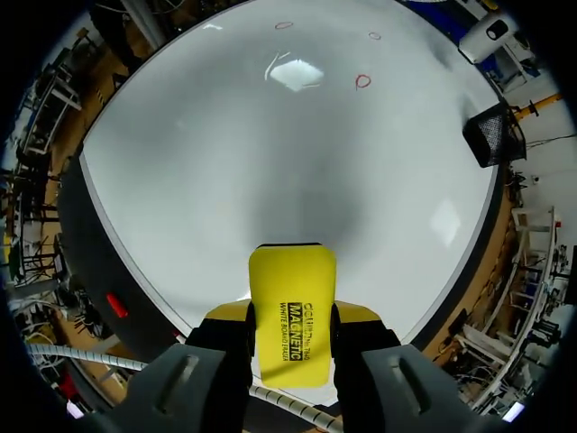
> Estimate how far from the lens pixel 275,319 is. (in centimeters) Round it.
9
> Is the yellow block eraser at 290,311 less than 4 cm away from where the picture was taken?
nope
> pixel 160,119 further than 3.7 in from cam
yep
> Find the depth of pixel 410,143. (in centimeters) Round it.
18
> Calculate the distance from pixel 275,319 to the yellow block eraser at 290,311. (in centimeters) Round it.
1
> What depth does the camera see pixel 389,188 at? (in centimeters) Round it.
17
